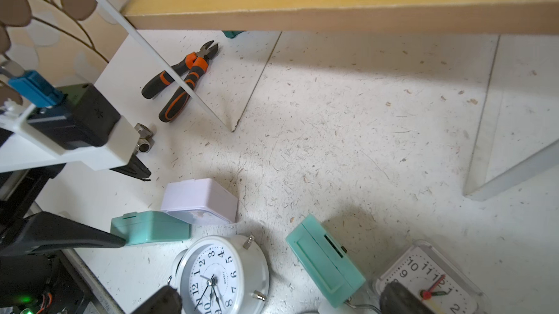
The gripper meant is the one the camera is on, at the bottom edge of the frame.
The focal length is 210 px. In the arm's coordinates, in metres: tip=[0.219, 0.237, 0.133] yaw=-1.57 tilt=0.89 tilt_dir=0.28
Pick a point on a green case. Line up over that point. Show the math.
Green case: pixel (330, 268)
Spot straight below the gripper: (318, 283)
Error right in the picture ≈ 0.018 m
Error up in the picture ≈ 0.013 m
Picture right, in the arm's axes = (cos(yaw), sin(yaw)) = (cos(-1.57), sin(-1.57)) = (0.001, -1.000)
Picture up, in the arm's axes = (-sin(yaw), cos(yaw)) = (1.000, 0.001)
Move = error right × picture right + error up × picture up = 0.018 × (0.001, -1.000) + 0.013 × (1.000, 0.001) = (0.013, -0.018) m
Target = tip + move = (0.219, 0.237) + (0.013, -0.018) = (0.232, 0.219) m
Length of the move = √(0.013² + (-0.018)²) = 0.022 m
Lined up before the move (within 0.02 m)? 0.022 ≥ 0.02, so no
